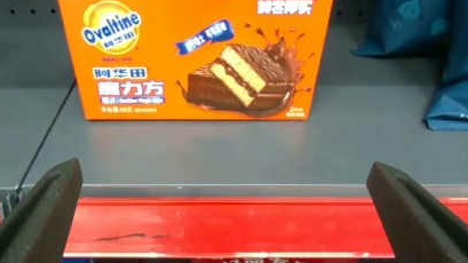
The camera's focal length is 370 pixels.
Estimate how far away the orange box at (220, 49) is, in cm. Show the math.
Actual size: about 18.5 cm
Endpoints: (69, 49), (322, 49)
Size in pixels = 322 - 69 = 253 px
Depth = focal length * actual size / size in pixels = 370 * 18.5 / 253 = 27.1 cm
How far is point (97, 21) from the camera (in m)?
0.262
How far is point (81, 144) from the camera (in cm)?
27.7
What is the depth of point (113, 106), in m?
0.297
